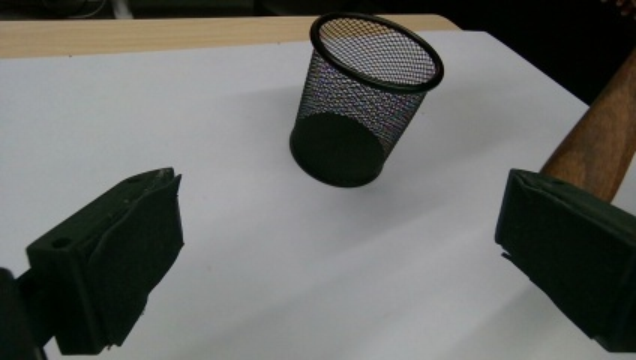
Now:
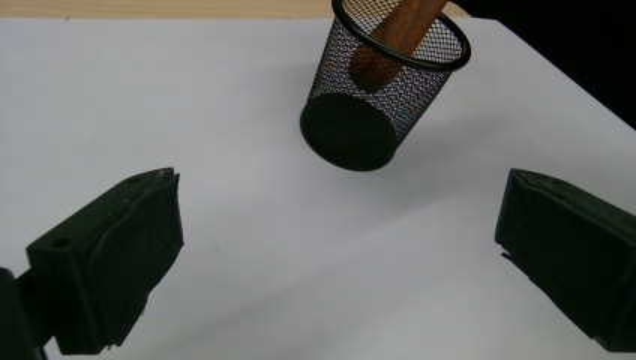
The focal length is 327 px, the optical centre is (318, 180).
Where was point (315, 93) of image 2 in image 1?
[303, 114]
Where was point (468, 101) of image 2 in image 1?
[456, 113]
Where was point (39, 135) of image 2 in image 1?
[44, 168]
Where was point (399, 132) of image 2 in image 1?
[385, 148]
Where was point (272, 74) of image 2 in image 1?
[263, 97]
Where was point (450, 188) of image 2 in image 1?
[439, 199]
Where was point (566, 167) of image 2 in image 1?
hidden
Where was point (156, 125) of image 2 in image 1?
[153, 152]
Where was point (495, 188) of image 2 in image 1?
[484, 197]
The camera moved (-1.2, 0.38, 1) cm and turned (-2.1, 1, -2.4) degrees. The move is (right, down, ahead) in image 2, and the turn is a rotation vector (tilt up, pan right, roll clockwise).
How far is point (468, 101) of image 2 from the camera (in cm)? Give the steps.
In image 1: (456, 113)
Lens distortion: small
With the camera's turn undone = (456, 113) rotated by (2.1, -1, 2.4) degrees = (453, 107)
Parallax in x = 453 - 468 = -15 px
Pixels from centre = 453 - 318 = 135 px
Depth = (focal length × move right - pixels from centre × move ahead) / parallax = (327 × (-1.2) - 135 × 1) / (-15) = (-392.4 - 135) / (-15) = -527.4 / (-15) = 35.2 cm
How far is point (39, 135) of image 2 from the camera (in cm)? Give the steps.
In image 1: (44, 168)
Lens distortion: small
With the camera's turn undone = (44, 168) rotated by (2.1, -1, 2.4) degrees = (34, 144)
Parallax in y = 144 - 135 = 9 px, too small to triangulate
Depth ≈ 19.3 cm
